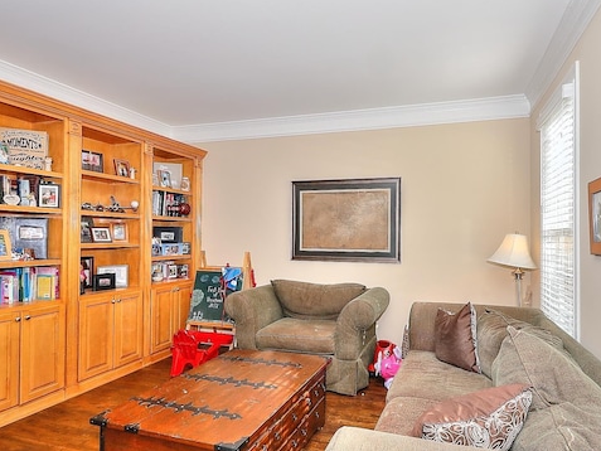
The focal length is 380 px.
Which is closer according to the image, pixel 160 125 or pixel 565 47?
pixel 565 47

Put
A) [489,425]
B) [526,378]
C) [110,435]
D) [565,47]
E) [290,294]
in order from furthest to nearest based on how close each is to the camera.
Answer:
[290,294] → [565,47] → [110,435] → [526,378] → [489,425]

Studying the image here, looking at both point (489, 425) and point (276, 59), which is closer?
point (489, 425)

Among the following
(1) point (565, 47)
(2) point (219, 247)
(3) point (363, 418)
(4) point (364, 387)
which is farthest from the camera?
(2) point (219, 247)

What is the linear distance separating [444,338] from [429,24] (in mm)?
2105

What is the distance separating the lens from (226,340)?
397 cm

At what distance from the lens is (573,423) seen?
1093 mm

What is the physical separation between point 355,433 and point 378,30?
2381 mm

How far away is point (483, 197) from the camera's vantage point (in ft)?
12.1

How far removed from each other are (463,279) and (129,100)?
3.79 metres

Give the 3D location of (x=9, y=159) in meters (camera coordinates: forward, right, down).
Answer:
(3.21, -2.19, -0.50)

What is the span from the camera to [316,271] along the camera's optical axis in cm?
431

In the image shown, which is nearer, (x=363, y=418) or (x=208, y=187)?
(x=363, y=418)

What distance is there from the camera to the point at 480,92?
3.48m

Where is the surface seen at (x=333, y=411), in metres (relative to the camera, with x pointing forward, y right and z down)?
(2.94, 0.26, 1.45)

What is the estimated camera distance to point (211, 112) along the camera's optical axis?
4.40m

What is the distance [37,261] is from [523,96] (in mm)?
4442

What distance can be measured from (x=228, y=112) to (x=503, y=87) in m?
2.79

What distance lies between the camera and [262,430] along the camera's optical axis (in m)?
1.83

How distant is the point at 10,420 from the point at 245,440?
228 cm

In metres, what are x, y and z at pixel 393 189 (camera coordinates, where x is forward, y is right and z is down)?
(4.00, 1.00, -0.38)

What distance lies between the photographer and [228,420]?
186cm

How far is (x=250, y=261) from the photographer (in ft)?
15.2
